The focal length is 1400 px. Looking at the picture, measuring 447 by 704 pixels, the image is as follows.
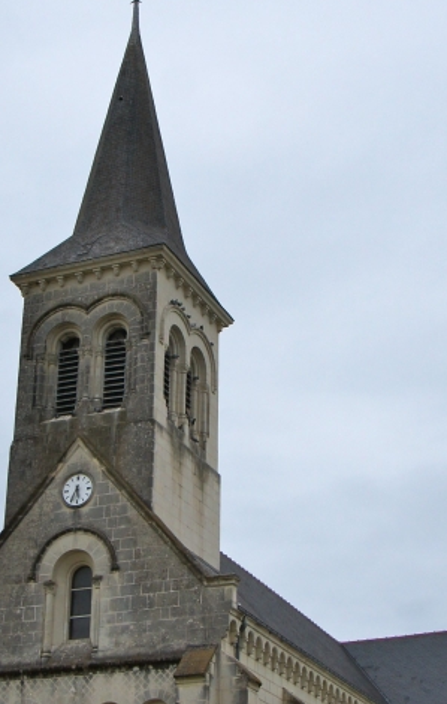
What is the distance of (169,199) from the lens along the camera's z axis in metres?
40.2

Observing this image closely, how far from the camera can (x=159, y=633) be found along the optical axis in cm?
3112

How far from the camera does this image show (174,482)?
114 feet

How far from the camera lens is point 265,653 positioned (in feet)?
110

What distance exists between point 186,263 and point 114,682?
38.3 feet

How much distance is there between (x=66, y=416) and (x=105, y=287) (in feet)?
11.5

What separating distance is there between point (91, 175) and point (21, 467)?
930 centimetres

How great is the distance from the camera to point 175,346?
121ft

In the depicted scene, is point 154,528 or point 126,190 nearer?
point 154,528

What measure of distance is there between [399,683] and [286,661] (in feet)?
57.9

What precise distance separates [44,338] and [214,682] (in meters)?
11.1

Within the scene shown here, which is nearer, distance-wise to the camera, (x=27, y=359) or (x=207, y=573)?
(x=207, y=573)

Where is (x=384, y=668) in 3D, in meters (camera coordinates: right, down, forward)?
(5.97, 11.75, 52.28)

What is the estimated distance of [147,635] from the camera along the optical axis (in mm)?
31242

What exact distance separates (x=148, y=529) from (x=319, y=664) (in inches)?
309

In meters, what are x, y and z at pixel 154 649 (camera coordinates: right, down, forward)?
(-1.52, 6.56, 30.98)

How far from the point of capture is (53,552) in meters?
33.1

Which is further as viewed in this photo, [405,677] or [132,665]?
[405,677]

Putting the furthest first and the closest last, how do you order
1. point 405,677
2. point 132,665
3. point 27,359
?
point 405,677
point 27,359
point 132,665

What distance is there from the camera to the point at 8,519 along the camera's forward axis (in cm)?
3447

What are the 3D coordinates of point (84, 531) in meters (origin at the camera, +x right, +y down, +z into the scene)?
(-3.26, 4.21, 32.84)

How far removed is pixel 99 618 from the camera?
31976 mm

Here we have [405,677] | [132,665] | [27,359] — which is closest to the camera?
[132,665]
